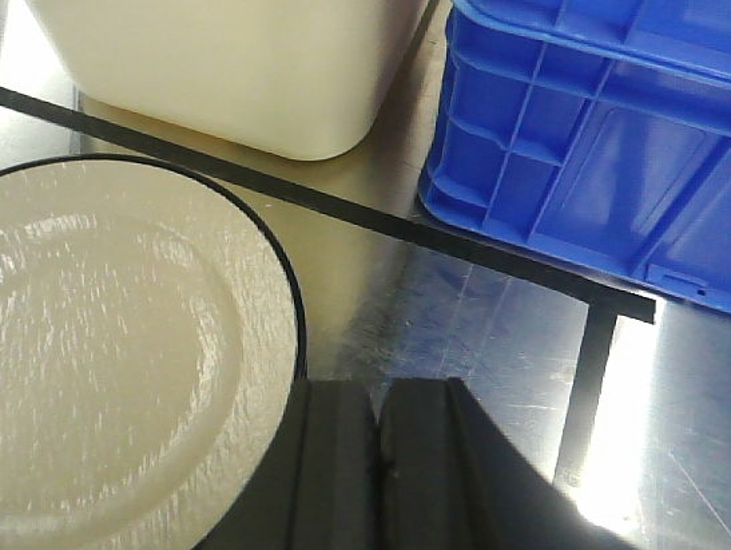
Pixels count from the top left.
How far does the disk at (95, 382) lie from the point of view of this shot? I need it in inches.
Roughly 12.7 in.
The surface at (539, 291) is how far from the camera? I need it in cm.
The depth is 42.1 cm.
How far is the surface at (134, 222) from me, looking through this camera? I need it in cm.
35.7 cm from the camera.
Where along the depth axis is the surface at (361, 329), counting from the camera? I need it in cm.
It's 40.0 cm away.
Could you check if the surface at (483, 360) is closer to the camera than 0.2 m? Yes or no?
No.
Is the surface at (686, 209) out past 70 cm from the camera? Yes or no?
No.
